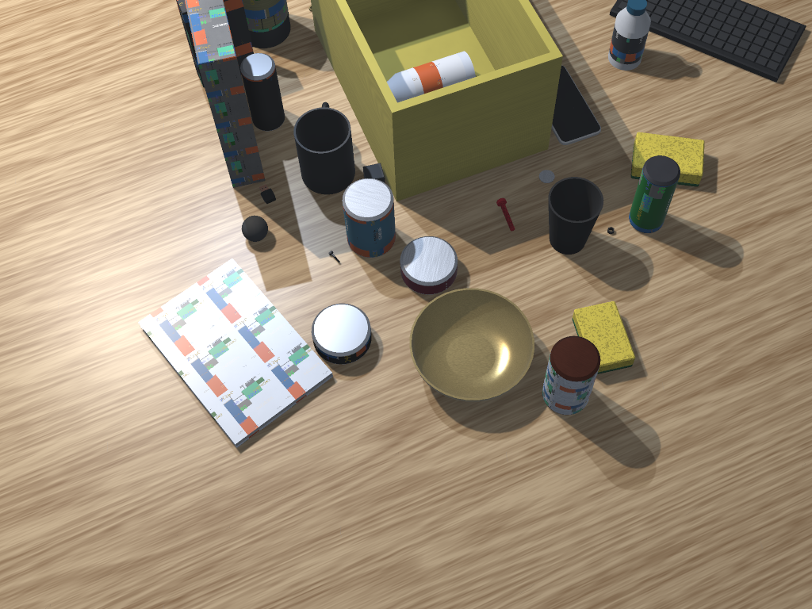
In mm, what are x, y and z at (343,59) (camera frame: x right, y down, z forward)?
(-97, -383, 1695)

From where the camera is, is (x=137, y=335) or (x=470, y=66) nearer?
(x=137, y=335)

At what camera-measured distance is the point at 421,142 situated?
5.181 ft

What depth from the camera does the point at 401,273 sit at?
5.268ft

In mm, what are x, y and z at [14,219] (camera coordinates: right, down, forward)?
(-608, -133, 1686)

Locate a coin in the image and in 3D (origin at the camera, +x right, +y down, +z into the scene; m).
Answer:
(546, 176), at (0.221, -0.201, 1.701)

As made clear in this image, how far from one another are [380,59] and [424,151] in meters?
0.295

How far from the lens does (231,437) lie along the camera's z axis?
1.492 metres

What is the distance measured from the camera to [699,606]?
54.54 inches

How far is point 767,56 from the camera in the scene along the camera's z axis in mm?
1787

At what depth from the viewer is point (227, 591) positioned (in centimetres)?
140.6

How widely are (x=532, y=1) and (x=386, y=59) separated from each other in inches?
11.10

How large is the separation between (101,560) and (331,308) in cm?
46.2

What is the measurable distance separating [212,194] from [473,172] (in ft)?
1.347

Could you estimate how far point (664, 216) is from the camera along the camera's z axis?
1624 mm

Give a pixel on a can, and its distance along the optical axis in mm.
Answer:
(341, 334), 1541 mm

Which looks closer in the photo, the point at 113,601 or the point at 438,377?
the point at 113,601

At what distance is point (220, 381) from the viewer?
1.532 meters

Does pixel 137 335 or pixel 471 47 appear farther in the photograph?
pixel 471 47
